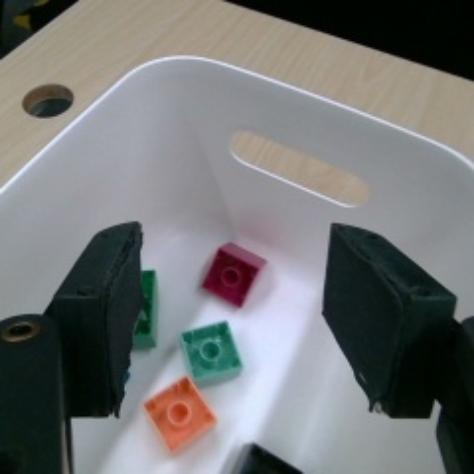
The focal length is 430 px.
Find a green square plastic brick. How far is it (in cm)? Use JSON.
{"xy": [210, 348], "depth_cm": 26.8}
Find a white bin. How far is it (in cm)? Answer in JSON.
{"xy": [143, 164], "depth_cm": 25.5}
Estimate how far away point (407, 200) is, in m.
0.216
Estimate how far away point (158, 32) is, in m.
0.484
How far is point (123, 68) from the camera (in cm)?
44.9
